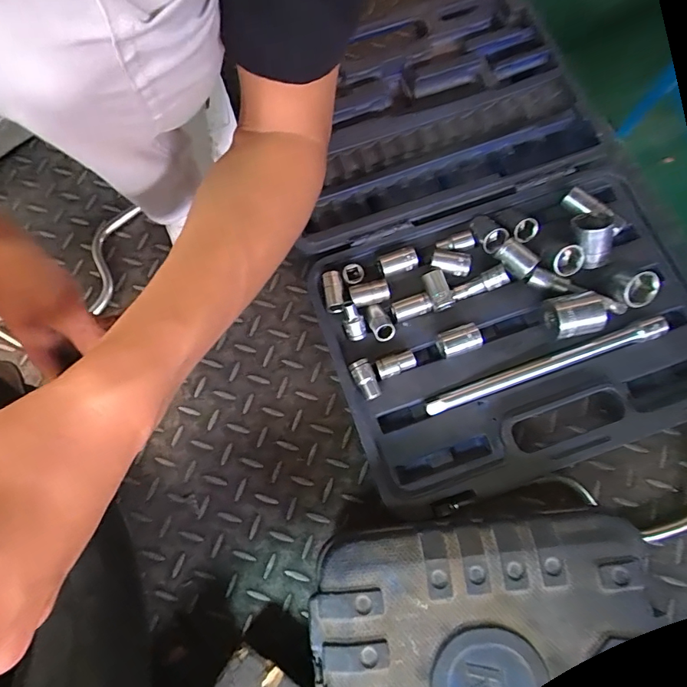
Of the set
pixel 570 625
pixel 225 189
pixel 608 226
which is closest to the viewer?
pixel 225 189

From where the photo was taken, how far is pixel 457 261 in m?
0.442

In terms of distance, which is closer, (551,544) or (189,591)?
(551,544)

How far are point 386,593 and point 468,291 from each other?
0.932ft

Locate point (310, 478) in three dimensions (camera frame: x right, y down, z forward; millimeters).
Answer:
(-33, 137, 442)

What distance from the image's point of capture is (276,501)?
43.4cm

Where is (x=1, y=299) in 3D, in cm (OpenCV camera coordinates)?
(-22.7, -2.9, 29.1)

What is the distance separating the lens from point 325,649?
1.098ft

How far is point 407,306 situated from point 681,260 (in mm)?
290

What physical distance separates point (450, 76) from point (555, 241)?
0.262 metres

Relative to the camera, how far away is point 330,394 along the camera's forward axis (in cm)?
46.3

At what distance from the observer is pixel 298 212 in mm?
296

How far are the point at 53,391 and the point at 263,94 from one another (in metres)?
0.210

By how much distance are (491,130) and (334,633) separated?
533 millimetres

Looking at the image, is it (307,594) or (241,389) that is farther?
(241,389)

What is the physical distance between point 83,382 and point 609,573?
38.6 cm

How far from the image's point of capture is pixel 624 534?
0.349 metres

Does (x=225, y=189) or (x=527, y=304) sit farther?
(x=527, y=304)

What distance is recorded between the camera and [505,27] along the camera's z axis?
54.8cm

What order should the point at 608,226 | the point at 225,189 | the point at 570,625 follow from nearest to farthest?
1. the point at 225,189
2. the point at 570,625
3. the point at 608,226

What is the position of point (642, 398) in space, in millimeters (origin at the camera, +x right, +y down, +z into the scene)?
(287, 52, 418)

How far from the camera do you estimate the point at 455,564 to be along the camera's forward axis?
1.125ft

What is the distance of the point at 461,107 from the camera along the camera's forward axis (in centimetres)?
50.6
